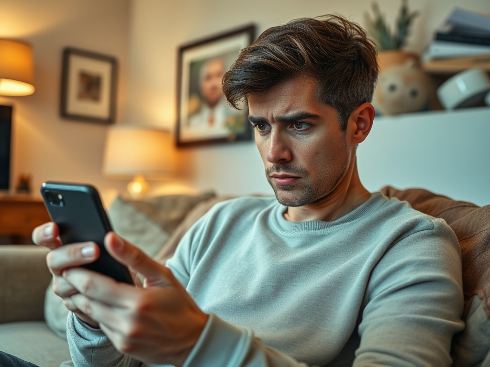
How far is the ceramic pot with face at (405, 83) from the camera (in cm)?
186.3
